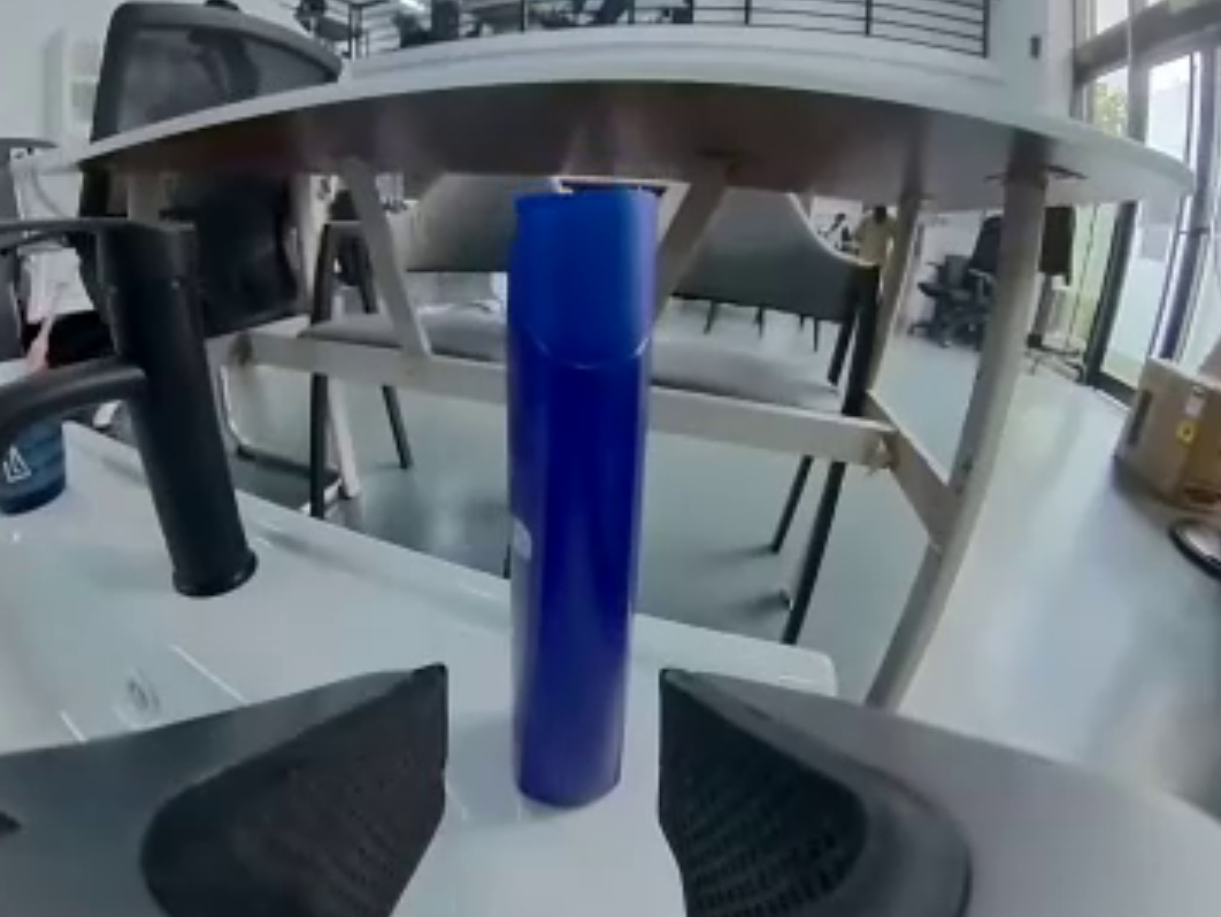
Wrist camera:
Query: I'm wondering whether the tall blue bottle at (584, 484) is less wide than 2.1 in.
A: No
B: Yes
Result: B: Yes
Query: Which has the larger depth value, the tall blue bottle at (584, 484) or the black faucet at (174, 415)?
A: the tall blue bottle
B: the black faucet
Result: B: the black faucet
